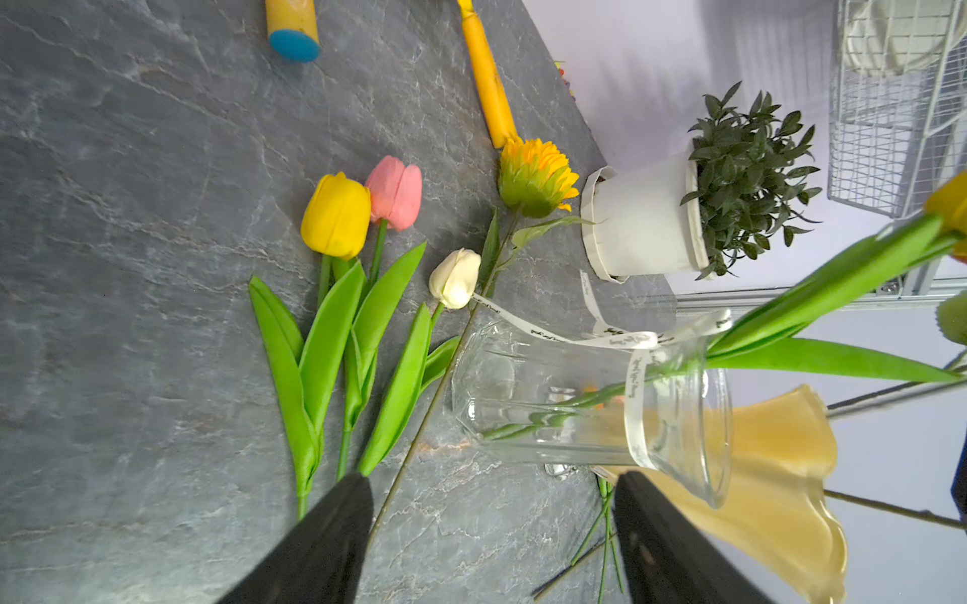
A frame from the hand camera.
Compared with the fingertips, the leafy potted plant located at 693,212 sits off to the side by 0.224 m to the right.
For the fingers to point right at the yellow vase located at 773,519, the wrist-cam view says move down.
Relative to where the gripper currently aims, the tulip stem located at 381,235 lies 0.070 m to the left and 0.021 m up.
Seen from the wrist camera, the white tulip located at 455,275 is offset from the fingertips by 0.024 m to the left.
